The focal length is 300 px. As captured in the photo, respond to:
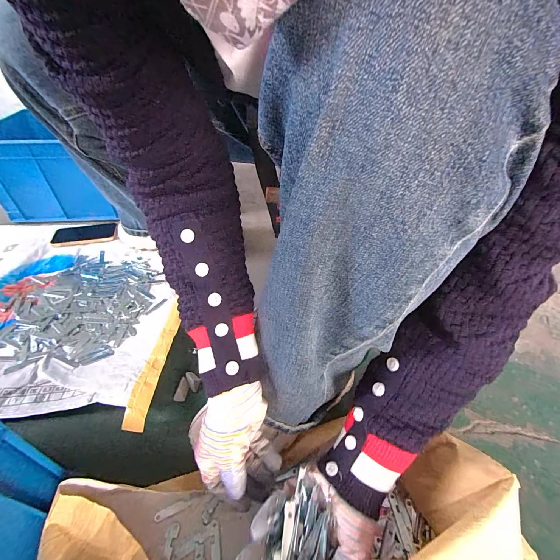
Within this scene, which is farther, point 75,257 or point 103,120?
point 75,257

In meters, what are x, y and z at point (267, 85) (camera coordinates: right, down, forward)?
(-0.007, -0.103, 0.156)

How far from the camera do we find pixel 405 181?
12.1cm

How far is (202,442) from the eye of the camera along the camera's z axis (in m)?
0.272

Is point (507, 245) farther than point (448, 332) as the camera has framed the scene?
No

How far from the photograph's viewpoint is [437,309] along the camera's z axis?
0.222 m

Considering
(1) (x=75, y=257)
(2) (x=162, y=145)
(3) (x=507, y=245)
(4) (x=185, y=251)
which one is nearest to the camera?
(3) (x=507, y=245)

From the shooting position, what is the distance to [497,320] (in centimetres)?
21.2

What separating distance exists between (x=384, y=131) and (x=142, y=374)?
0.454 m

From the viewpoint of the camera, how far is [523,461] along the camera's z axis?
0.391m

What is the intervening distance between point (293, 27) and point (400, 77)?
0.186 feet

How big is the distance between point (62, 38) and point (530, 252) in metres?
0.296

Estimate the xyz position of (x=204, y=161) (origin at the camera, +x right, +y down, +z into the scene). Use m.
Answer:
(-0.066, -0.104, 0.258)

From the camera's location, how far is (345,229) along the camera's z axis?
0.149 meters

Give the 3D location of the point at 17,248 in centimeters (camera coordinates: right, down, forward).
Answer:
(-62.4, -7.4, 70.4)

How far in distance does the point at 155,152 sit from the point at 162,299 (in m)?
0.416

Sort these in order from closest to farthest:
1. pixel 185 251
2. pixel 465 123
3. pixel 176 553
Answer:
pixel 465 123 → pixel 185 251 → pixel 176 553

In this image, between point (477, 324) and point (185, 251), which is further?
point (185, 251)

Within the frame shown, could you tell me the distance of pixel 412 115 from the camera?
0.107 m

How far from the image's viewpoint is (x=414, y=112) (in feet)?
0.347

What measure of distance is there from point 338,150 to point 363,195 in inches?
0.89

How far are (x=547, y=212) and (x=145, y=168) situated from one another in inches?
10.58

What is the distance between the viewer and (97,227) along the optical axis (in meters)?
0.775
